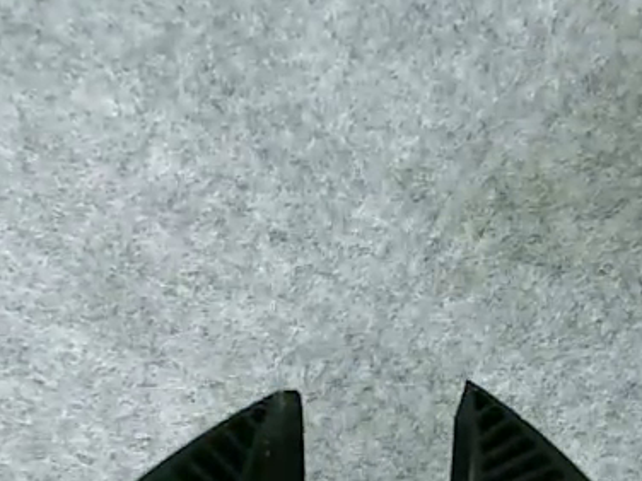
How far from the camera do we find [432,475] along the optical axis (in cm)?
21.6

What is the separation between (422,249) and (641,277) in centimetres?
5.6

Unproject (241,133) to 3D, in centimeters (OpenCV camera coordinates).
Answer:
(-1.8, -2.5, 18.2)

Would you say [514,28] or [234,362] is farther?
[234,362]

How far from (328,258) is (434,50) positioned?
0.055m

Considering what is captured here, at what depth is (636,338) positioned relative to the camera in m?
0.202

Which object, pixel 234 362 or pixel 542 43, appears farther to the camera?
pixel 234 362

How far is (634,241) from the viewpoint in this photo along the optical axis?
191mm

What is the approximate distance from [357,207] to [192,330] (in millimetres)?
55

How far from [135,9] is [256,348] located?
0.088m

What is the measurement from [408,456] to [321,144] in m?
0.092

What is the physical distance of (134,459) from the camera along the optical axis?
21.8 cm

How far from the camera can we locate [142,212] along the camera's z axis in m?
0.189

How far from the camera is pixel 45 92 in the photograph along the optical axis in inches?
7.03

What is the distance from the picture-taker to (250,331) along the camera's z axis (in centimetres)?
20.2

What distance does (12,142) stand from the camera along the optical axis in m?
0.183

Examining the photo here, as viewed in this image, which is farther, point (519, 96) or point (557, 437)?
point (557, 437)

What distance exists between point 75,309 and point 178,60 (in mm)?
70

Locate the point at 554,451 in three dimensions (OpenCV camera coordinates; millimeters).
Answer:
(32, 29, 106)

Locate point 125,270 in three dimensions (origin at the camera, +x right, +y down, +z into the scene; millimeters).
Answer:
(-49, 8, 195)

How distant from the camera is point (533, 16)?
0.562ft
